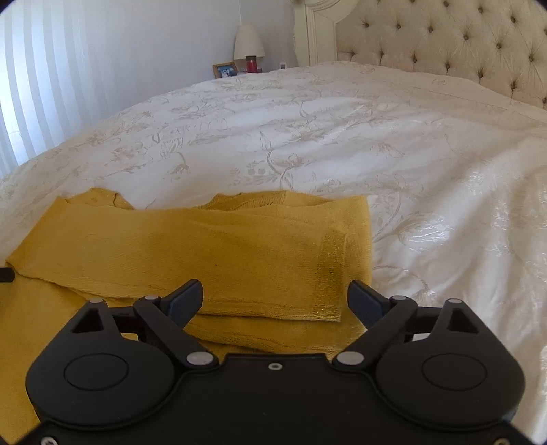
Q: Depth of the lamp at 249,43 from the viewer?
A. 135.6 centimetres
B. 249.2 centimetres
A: A
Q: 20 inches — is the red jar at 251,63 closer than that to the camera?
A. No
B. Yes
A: A
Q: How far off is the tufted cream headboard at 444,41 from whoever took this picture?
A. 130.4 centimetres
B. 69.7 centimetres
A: B
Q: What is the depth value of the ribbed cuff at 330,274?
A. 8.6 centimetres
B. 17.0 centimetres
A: B
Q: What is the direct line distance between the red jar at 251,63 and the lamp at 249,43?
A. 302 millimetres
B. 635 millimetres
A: A
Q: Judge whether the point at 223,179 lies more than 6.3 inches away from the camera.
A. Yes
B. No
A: A
